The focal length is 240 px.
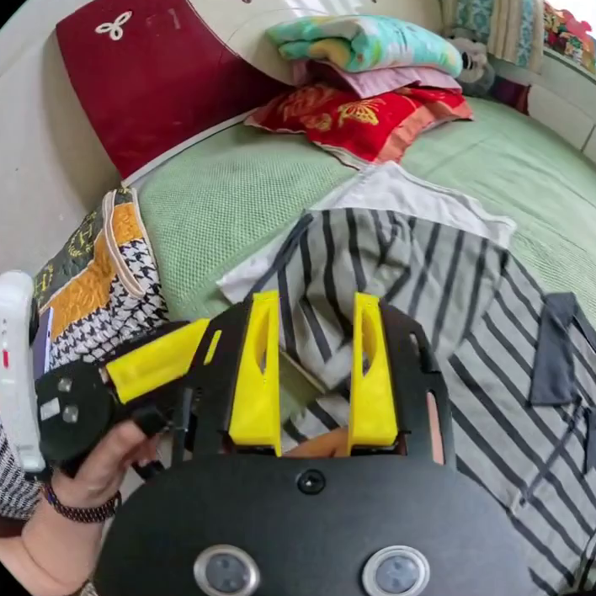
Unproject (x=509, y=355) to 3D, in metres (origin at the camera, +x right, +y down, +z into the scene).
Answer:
(0.233, 0.063, 0.189)

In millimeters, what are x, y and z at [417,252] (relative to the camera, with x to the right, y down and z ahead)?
(151, -58, 270)

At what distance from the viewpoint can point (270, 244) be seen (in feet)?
1.047

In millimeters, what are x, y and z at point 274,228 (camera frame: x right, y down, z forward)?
(-35, -102, 340)

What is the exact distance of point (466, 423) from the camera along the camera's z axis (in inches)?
6.44

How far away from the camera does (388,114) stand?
39.0 cm

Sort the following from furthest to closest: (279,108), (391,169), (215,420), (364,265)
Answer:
(279,108)
(391,169)
(364,265)
(215,420)

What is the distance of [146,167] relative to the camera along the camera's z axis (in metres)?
0.478

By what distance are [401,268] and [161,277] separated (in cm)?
35.4

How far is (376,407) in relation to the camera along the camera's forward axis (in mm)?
65

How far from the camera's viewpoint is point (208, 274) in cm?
32.2

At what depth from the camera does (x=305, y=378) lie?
9.43 inches

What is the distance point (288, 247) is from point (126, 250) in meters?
0.302

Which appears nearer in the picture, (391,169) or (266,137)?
(391,169)

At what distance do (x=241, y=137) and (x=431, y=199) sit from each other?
1.581 ft

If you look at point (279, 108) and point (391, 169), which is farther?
point (279, 108)

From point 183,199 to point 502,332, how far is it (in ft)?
1.825

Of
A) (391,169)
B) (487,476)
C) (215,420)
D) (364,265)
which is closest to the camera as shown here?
(215,420)

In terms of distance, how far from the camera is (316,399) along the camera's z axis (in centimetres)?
22.4

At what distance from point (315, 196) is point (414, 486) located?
386 mm

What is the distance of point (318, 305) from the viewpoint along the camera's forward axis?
26.4cm

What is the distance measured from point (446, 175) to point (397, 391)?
47.2cm
